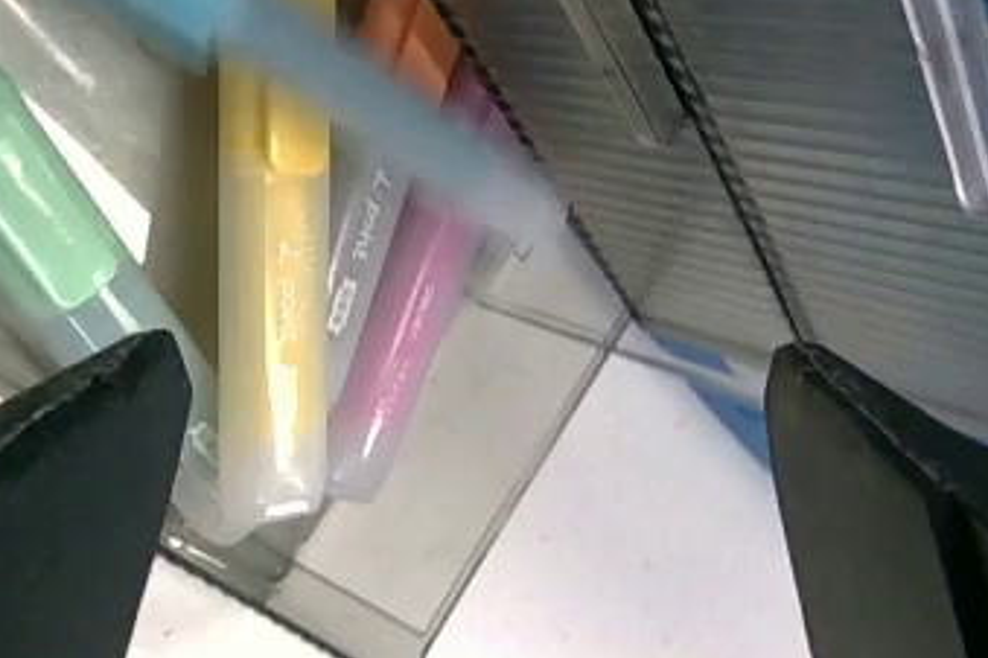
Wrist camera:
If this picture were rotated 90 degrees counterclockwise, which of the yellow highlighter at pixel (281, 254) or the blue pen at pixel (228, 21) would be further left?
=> the blue pen
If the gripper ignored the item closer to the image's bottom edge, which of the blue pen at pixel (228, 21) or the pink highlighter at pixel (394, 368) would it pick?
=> the blue pen
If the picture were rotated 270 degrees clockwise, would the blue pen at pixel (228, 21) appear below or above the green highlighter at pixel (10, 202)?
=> above
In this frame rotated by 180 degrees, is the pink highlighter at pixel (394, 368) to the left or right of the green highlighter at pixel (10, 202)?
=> left
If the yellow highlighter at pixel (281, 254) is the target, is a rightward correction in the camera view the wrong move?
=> yes
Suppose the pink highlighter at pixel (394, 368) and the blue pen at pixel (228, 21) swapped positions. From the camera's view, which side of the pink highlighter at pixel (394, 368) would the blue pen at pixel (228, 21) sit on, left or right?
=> right
